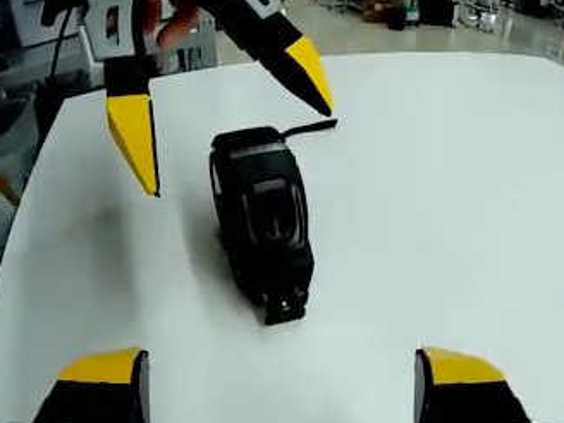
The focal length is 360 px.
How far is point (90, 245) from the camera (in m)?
0.24
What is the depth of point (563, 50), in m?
4.09
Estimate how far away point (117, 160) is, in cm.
33.8
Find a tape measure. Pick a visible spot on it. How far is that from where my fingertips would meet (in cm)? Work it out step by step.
Where the fingertips would meet: at (296, 349), depth ≈ 12.5 cm
Tape measure: at (263, 212), depth ≈ 18.2 cm
Ahead = object depth - fingertip depth = 18.2 - 12.5 = 5.7 cm
Right of the fingertips ≈ -1.5 cm
Down from the fingertips ≈ -4.7 cm
Distance = √(ahead² + right² + down²) = √(5.7² + (-1.5)² + (-4.7)²) = 7.5 cm
